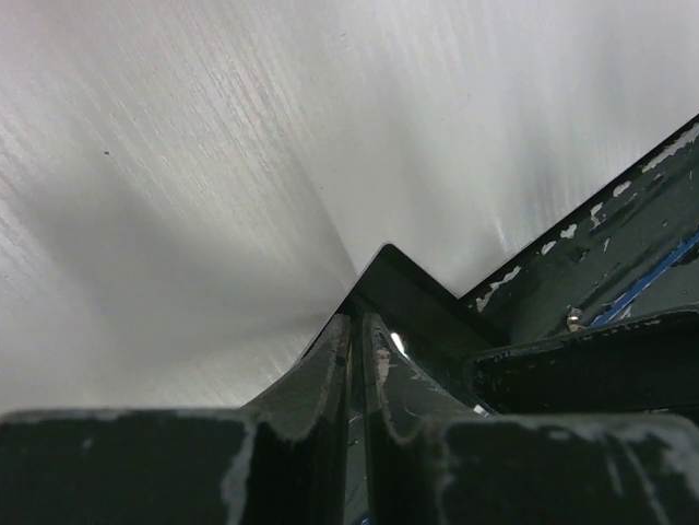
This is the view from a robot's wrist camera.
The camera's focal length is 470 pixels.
<question>Depth of the surface at [210, 301] from the viewer, in centimetres?</question>
<answer>About 12.9cm.</answer>
<question>what's the real distance the surface at [411, 209] to the surface at [135, 220]
(in centimetres)</question>
<answer>About 8.0cm.</answer>
<question>In this photo, does the surface at [426, 113] lie less than 23cm from the point the shot was taken from?</question>
<answer>Yes.</answer>
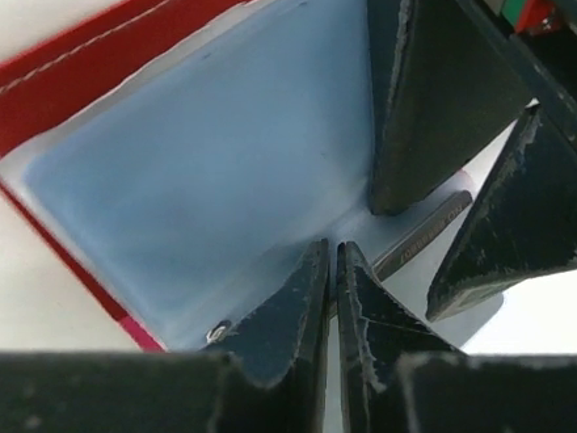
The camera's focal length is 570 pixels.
<question>Depth of the surface at [76, 289] from the viewer, in centimetres?</question>
<answer>About 12.6cm.</answer>
<question>what's the real distance the surface at [571, 91] to the surface at [249, 232]
(in centimetres)</question>
<answer>About 8.3cm.</answer>
<question>In this photo, does the surface at [249, 232] lie less than 30cm from the point the shot was taken from?</question>
<answer>Yes.</answer>
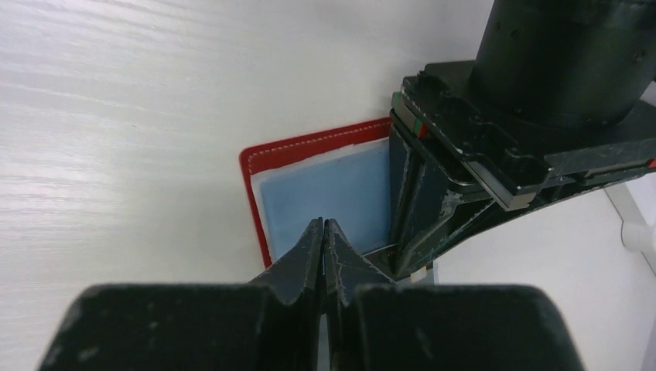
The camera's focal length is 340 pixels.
<question>Depth of the surface at [264, 86] from the viewer, in centimetres?</question>
<answer>About 15.0cm.</answer>
<question>what's the real distance the surface at [370, 329] to the surface at [454, 153]
(in centimetres)</question>
<answer>About 9.9cm.</answer>
<question>In this photo, does the surface at [370, 329] lie less than 2cm from the point the shot was taken from?</question>
<answer>No.</answer>
